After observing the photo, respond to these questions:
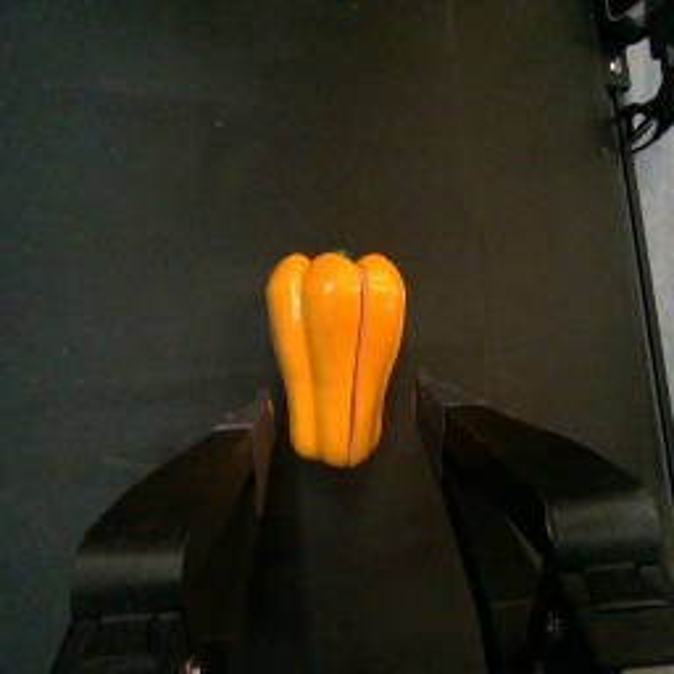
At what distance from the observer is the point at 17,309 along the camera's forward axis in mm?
155

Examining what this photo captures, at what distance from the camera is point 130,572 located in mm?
69

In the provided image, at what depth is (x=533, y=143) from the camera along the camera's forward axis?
0.23 m

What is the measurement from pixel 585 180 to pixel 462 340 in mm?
112

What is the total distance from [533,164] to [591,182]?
39mm

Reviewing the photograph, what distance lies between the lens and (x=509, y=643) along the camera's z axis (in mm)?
98

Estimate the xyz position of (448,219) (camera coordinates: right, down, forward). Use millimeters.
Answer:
(56, -45, 208)

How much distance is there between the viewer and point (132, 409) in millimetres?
160

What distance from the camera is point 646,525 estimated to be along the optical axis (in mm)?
72

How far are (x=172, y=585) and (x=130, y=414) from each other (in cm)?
10.6

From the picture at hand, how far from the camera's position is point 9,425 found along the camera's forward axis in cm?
15.0

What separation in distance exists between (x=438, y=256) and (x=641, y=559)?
14.5 centimetres

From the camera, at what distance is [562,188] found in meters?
0.23

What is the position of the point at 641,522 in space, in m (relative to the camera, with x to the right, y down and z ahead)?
(0.053, 0.024, 0.072)

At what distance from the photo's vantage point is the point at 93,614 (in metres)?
0.07

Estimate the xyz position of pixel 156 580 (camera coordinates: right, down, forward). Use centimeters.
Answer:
(-3.1, 3.0, 6.9)
